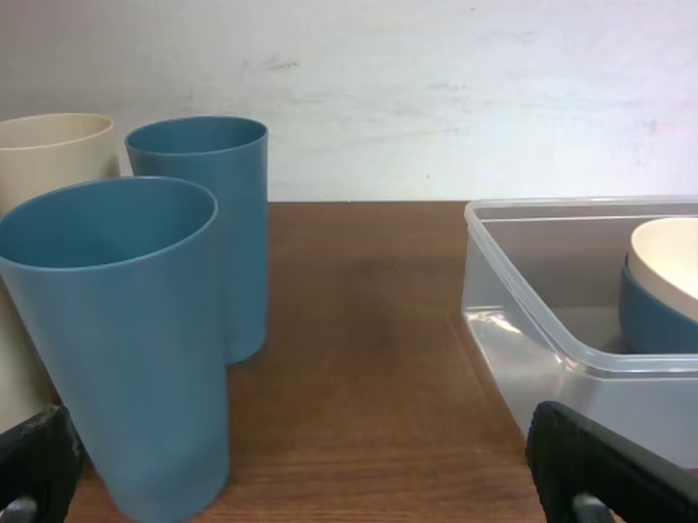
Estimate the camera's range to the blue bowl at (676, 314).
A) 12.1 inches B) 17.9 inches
A)
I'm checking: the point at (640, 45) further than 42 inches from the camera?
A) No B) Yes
A)
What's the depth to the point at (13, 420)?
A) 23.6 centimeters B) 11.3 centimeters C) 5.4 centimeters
A)
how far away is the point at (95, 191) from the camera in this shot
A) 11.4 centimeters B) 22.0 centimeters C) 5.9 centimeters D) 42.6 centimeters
B)
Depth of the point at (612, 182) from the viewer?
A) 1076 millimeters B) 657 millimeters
B)
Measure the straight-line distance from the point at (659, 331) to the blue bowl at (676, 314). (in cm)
2.1 centimeters
